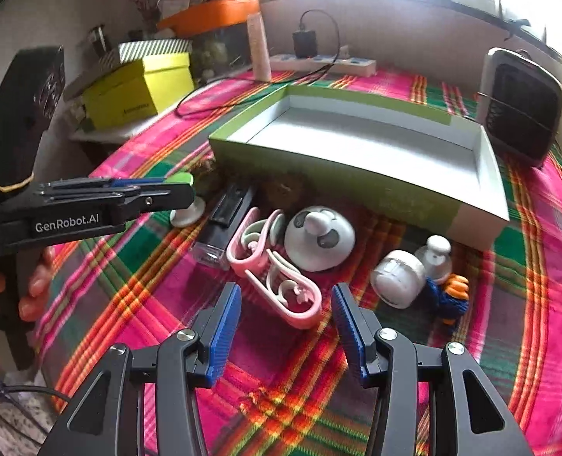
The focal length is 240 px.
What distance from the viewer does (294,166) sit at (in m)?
0.17

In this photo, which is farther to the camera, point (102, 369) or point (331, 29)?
point (331, 29)

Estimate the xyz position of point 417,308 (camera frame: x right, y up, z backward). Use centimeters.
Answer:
(7.7, -4.6, -11.5)

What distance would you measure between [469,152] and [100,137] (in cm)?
71.2

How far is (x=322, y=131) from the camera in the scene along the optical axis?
23.8 centimetres

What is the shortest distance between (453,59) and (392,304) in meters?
0.59

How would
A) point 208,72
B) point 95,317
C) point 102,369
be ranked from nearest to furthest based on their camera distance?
1. point 102,369
2. point 95,317
3. point 208,72

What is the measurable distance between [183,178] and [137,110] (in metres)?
0.38

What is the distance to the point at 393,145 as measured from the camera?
20.9cm

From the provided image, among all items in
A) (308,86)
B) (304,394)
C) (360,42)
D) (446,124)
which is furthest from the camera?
(360,42)

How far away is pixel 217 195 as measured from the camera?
0.652 ft

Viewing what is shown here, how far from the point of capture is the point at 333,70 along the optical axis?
0.39 metres

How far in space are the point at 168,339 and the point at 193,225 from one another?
0.12 m

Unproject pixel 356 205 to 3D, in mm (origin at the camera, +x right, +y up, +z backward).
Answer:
(53, 16, -161)

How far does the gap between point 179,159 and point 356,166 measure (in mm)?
203

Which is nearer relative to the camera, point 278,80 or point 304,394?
point 304,394

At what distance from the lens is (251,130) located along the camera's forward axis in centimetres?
24.2

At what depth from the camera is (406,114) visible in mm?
213

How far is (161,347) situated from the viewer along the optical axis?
6.6 cm

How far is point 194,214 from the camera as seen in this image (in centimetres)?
18.1

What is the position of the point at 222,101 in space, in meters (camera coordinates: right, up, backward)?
(-0.099, 0.212, -0.355)

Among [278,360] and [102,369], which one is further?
[278,360]

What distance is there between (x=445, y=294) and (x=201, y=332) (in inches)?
4.71
